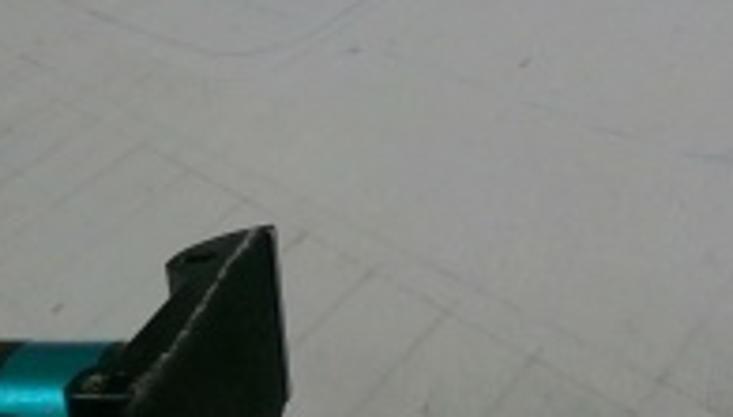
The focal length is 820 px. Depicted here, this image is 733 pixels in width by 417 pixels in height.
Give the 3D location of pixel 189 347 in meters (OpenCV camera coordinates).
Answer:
(-0.016, 0.013, 0.077)

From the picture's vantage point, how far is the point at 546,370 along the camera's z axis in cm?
13.8

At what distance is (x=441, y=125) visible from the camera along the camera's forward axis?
0.628 feet

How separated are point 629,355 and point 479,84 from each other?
0.283 ft

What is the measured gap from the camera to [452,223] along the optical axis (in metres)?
0.168

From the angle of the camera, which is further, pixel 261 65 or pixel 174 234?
pixel 261 65

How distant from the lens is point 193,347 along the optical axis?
78 mm

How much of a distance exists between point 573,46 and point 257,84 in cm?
8.2

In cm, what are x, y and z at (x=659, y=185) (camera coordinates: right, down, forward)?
(6.1, -0.5, 16.3)

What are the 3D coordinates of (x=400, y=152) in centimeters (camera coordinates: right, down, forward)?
(0.8, -1.3, 18.8)

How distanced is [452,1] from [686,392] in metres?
0.137

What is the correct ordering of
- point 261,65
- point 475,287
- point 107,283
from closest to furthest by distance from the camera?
point 475,287, point 107,283, point 261,65

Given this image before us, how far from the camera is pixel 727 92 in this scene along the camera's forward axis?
0.588 feet

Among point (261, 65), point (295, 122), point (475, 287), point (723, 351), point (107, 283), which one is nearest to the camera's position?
point (723, 351)

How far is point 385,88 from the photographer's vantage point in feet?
0.678

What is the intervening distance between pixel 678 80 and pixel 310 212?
0.091 meters

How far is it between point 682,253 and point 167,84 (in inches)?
5.61

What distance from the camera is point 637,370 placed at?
13.3cm

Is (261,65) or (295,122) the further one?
(261,65)

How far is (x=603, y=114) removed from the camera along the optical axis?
7.19 inches

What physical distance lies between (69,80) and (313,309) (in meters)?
0.120

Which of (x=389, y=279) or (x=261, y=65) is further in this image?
(x=261, y=65)

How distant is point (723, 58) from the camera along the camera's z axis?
188 millimetres
